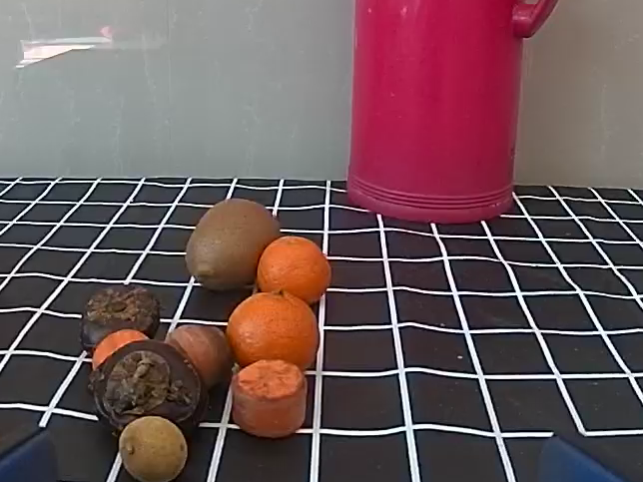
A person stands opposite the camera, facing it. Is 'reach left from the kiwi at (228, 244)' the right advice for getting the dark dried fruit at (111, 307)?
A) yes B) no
B)
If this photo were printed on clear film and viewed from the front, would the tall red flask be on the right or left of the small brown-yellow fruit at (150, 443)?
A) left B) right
B)
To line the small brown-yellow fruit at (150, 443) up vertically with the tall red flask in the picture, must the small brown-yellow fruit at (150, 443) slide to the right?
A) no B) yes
B)
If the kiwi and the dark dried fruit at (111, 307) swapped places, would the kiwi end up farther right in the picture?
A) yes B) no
B)
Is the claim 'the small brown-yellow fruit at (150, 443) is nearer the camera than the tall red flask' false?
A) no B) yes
A)
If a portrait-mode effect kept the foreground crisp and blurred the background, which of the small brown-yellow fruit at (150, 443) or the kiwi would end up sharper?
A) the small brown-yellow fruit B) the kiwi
A)
